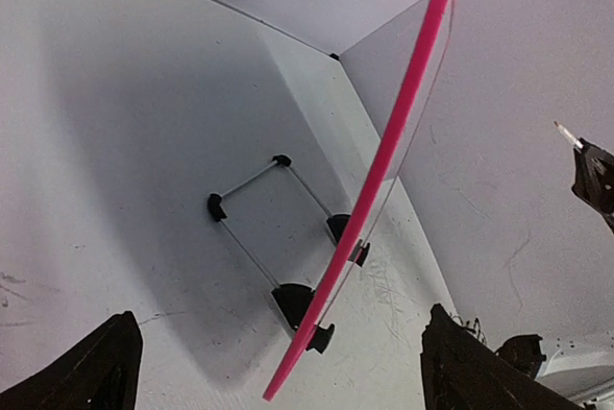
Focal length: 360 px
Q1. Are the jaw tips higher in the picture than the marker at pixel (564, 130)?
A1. no

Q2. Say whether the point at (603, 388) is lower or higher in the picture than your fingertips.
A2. lower

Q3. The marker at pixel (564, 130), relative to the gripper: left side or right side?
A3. right

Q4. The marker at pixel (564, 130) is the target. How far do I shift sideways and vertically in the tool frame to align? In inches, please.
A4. 13.0 inches to the right, 1.1 inches down

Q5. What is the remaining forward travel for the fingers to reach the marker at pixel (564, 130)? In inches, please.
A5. 9.7 inches

